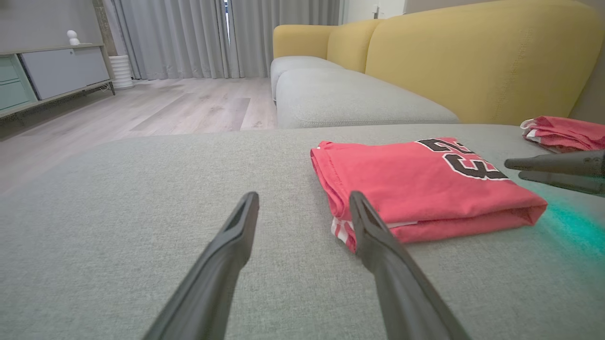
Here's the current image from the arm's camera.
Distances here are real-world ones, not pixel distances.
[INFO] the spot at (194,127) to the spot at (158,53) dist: 243 centimetres
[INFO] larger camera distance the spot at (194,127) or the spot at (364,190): The spot at (194,127)
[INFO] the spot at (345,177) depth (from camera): 23 centimetres
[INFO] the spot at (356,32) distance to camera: 165 centimetres
